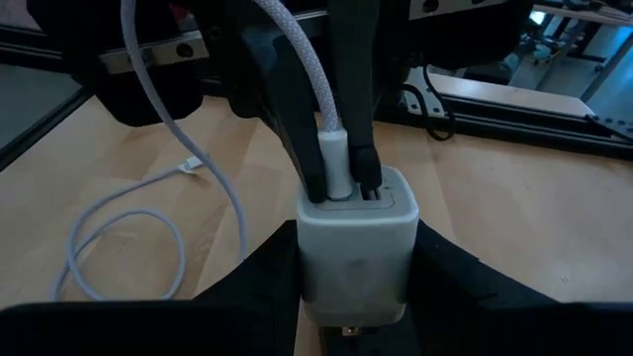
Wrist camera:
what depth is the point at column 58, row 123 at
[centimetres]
34.3 cm
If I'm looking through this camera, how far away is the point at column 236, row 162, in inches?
13.2 in
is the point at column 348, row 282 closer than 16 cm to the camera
Yes
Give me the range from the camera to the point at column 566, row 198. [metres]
0.373 m
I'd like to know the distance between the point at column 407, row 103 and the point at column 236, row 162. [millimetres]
240 mm
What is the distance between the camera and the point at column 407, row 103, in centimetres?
42.8 cm
